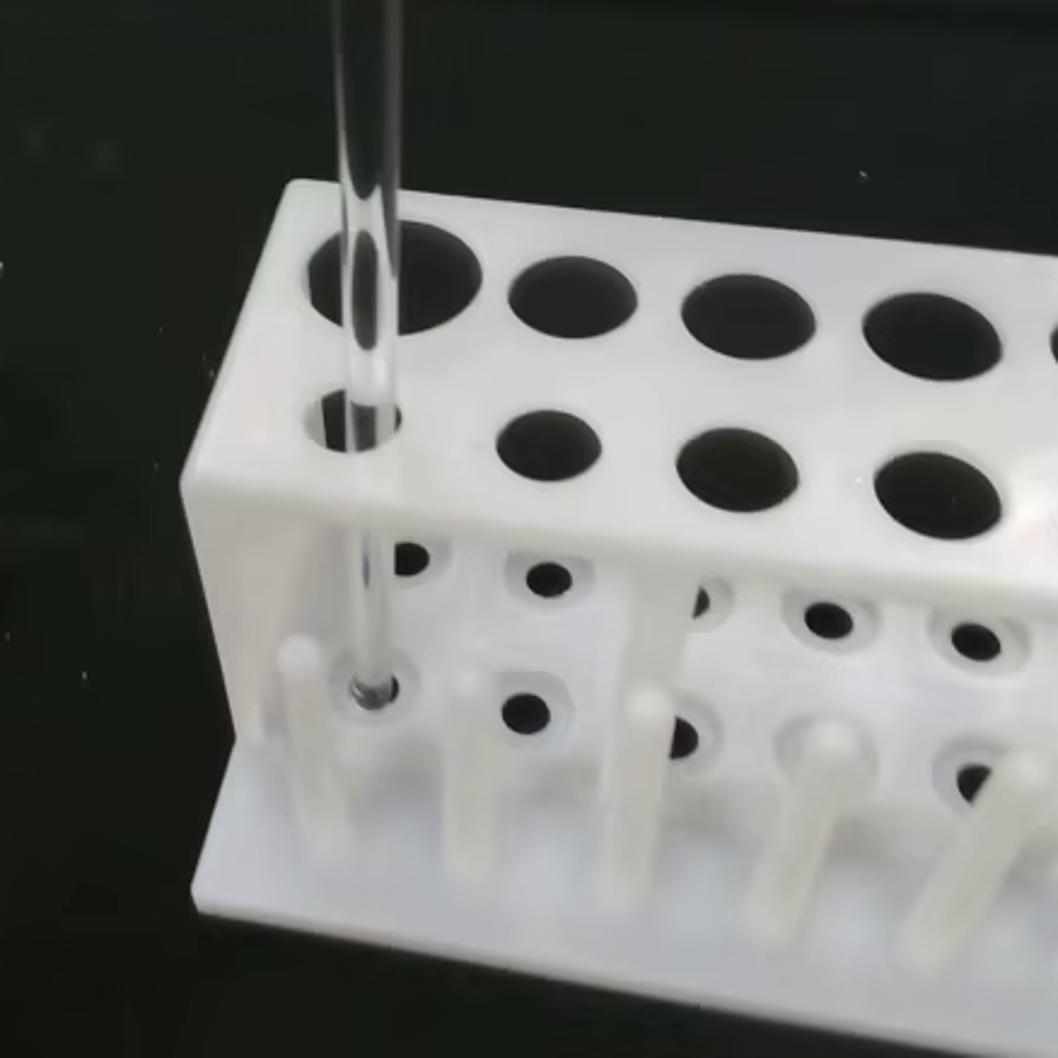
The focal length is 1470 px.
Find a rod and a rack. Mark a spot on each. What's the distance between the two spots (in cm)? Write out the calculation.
Rod: pixel (363, 262), depth ≈ 20.6 cm
Rack: pixel (682, 532), depth ≈ 21.1 cm
Difference in the image plane ≈ 5.9 cm
Depth difference = 21.1 - 20.6 = 0.5 cm
Straight-line distance = sqrt(difference in the image plane^2 + depth difference^2) = sqrt(5.9^2 + 0.5^2) = 5.9 cm
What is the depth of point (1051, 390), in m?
0.23
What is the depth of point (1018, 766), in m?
0.21
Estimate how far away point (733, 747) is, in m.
0.28
